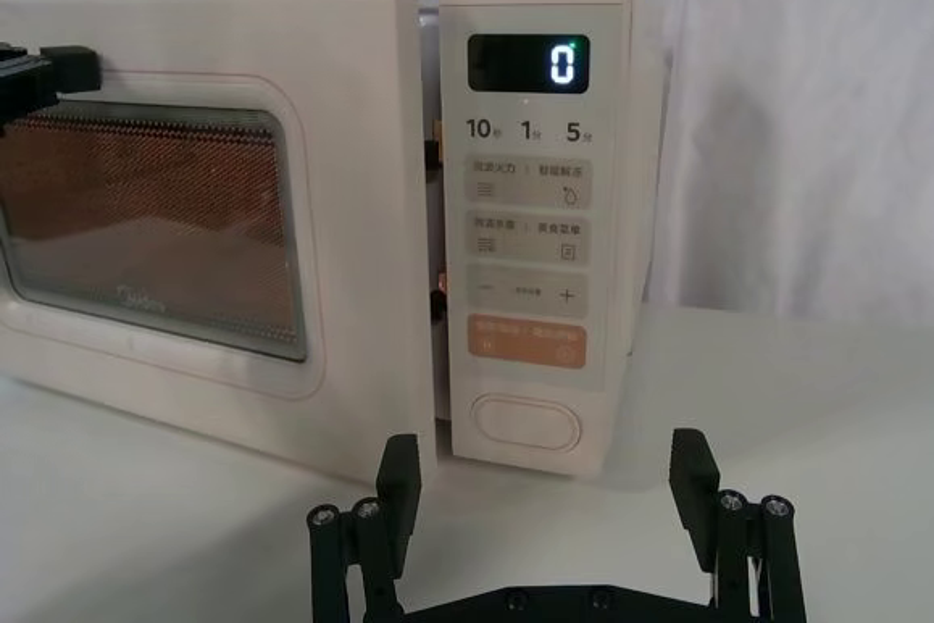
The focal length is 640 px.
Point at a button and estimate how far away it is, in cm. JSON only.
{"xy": [510, 420], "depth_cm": 33.1}
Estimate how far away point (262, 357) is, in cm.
31.3
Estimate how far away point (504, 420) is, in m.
0.332
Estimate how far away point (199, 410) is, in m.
0.346
